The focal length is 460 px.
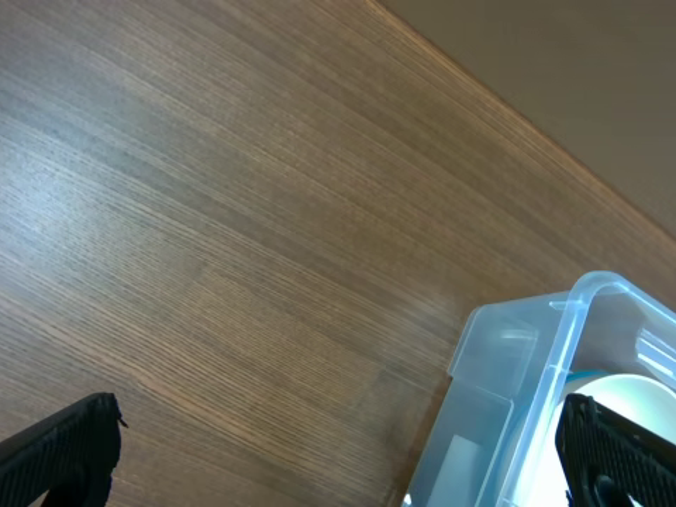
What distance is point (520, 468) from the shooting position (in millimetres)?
246

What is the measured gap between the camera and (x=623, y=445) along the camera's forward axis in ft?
0.240

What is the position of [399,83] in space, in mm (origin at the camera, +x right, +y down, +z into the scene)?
(55, -153, 410)

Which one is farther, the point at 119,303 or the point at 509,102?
the point at 509,102

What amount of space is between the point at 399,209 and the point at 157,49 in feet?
0.754

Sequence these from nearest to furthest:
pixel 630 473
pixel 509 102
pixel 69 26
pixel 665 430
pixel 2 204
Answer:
pixel 630 473 < pixel 2 204 < pixel 69 26 < pixel 665 430 < pixel 509 102

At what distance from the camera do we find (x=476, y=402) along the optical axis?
13.32 inches

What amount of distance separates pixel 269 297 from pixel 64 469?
277 millimetres

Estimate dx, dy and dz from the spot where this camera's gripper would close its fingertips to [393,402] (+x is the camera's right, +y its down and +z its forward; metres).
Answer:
(0.046, 0.088, 0.279)

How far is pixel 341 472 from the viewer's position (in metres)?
0.355

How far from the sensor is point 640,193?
1.493ft

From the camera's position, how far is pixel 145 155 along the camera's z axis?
0.340 meters

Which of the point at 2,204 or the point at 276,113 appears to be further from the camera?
the point at 276,113

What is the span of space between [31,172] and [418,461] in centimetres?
36.4

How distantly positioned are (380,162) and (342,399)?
0.655 ft

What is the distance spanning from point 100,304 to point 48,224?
6.6 cm

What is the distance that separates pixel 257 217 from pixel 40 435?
11.48 inches

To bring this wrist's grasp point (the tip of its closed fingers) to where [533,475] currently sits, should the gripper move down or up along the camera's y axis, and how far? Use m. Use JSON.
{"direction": "down", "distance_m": 0.089}

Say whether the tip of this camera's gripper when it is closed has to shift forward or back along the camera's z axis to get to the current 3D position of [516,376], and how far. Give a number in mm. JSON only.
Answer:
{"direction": "forward", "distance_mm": 206}

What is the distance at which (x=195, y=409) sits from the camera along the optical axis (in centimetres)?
32.9

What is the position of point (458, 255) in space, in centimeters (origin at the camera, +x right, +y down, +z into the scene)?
(10.8, 0.2, 40.8)

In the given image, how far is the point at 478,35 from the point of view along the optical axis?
0.392 m

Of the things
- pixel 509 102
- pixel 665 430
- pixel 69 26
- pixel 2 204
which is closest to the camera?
pixel 2 204

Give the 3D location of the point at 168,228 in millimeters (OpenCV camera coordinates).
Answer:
(-125, -18, 338)

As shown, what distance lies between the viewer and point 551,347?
0.269 metres

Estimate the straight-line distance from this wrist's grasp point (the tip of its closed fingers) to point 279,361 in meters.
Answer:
0.264
